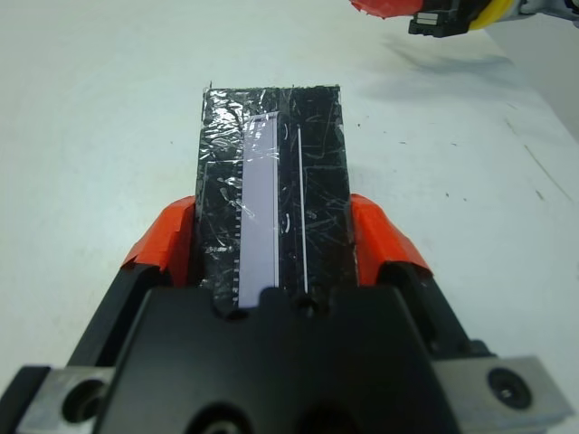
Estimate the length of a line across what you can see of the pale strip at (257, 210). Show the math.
True size ~ 1.4 cm
Edge pixels: (242, 210), (278, 210)
Apparent size = 278 - 242 = 36 px
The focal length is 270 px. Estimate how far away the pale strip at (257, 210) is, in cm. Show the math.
Distance from the camera = focal length * true size / apparent size = 270 * 1.4 / 36 = 10.5 cm
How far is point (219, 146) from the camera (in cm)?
11.7
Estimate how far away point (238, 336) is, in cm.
5.1
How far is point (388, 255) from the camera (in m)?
0.08
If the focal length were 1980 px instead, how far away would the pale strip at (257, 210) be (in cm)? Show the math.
Distance from the camera = focal length * true size / apparent size = 1980 * 1.4 / 36 = 77.0 cm
